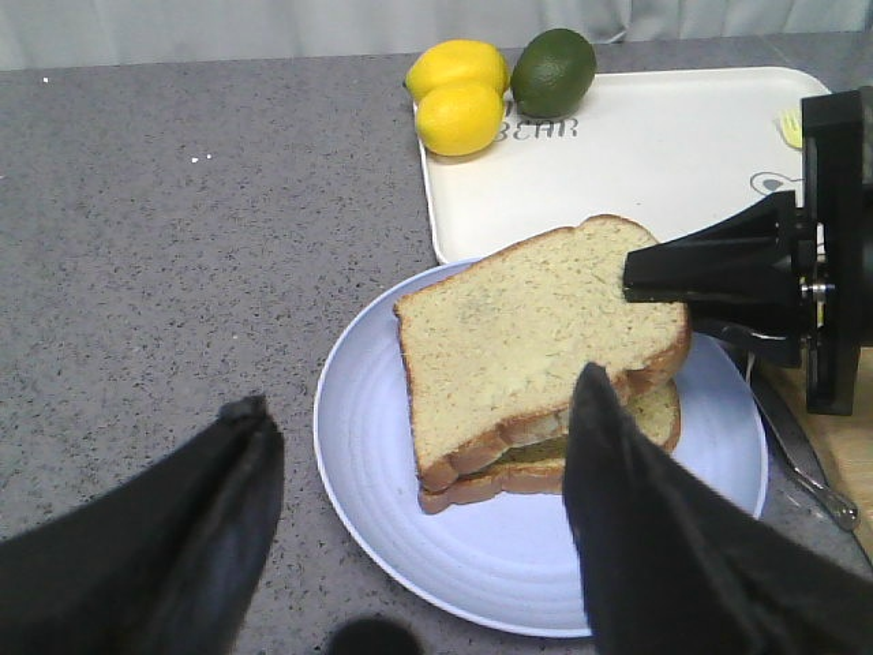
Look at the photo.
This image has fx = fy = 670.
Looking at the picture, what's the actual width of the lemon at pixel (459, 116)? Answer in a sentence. The lemon at pixel (459, 116) measures 6.8 centimetres across.
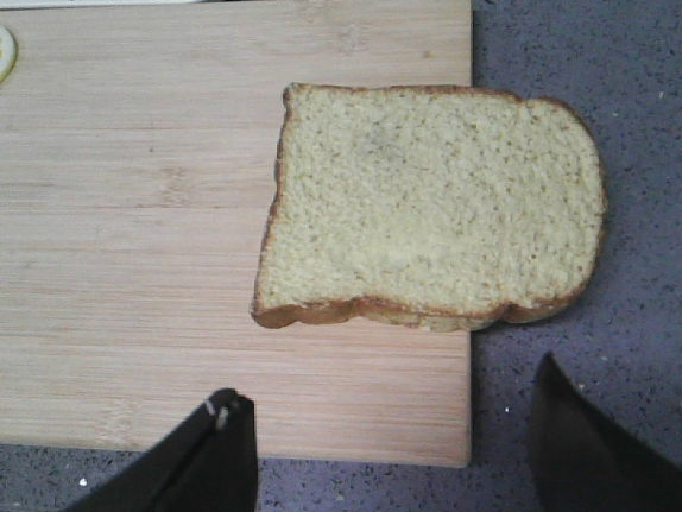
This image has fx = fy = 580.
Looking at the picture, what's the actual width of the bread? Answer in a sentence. The bread measures 13.8 centimetres across.
